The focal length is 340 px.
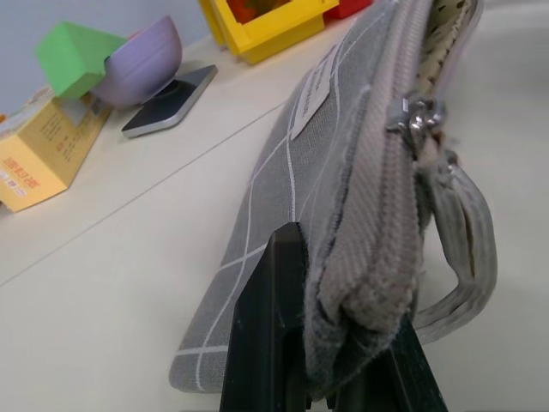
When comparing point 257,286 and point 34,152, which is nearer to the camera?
point 257,286

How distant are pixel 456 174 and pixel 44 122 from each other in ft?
1.251

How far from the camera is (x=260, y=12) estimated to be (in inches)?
15.51

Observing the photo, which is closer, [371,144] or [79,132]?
[371,144]

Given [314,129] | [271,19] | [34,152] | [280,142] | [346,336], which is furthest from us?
[271,19]

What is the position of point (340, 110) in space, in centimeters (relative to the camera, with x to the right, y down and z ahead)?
(2.1, -3.1, 10.7)

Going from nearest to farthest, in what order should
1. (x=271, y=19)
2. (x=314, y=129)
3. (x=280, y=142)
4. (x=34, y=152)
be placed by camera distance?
(x=314, y=129) → (x=280, y=142) → (x=34, y=152) → (x=271, y=19)

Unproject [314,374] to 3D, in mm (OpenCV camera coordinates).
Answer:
(7, 30, 61)

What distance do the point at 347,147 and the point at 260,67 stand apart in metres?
0.350

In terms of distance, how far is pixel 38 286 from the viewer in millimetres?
220

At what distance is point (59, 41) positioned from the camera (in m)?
0.323

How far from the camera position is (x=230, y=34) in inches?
14.32

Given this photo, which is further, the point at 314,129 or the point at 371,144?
the point at 314,129

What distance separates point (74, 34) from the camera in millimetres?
324

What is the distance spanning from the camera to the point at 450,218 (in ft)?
0.213

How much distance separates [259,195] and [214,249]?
0.051m

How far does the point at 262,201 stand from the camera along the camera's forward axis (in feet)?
0.463

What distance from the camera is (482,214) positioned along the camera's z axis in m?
0.065

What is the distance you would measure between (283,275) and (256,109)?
10.07 inches

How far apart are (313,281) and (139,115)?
37.5cm

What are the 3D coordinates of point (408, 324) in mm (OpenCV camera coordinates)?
(25, 22, 64)

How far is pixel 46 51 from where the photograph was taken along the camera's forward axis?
1.080 ft

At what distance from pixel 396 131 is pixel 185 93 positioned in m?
0.356
